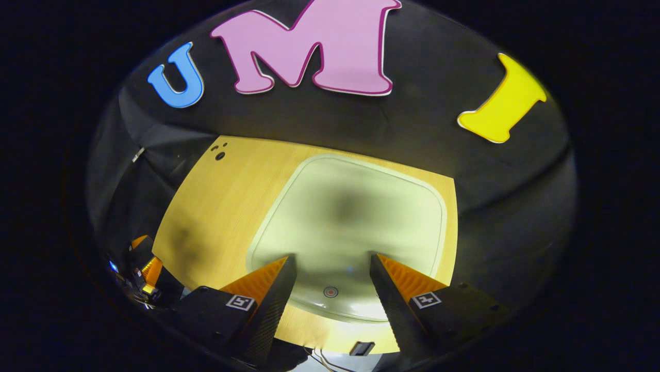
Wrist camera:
Relative to the camera, the point at 370,104 sits at a depth of 29.7cm.
The point at 261,82 appears at a camera distance of 27.8cm.
In the real scene, the point at 355,94 and the point at 291,86 are separated by 13.6cm, point to point.
The point at 355,94 has a depth from the camera of 27.9cm.
Looking through the camera, the point at 300,176 is about 21.3cm away.
The point at 367,152 lies at a distance from the point at 300,176 of about 36.9cm.
Between the point at 291,86 and the point at 273,212, the one lying at greater depth is the point at 291,86.
The camera's distance to the point at 367,152 comes out to 52.1cm.
